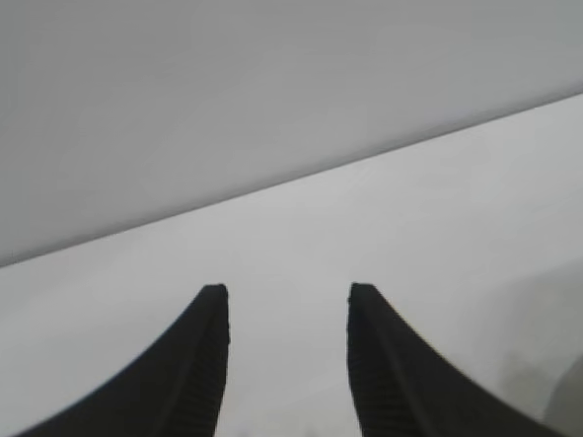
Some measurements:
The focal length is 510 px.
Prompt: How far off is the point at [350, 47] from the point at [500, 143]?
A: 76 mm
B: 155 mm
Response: B: 155 mm

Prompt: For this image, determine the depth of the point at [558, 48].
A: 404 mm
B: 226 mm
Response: A: 404 mm

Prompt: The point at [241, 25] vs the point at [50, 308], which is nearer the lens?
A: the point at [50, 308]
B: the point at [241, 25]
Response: B: the point at [241, 25]

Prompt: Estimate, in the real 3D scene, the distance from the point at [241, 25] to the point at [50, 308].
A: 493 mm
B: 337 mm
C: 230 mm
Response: C: 230 mm

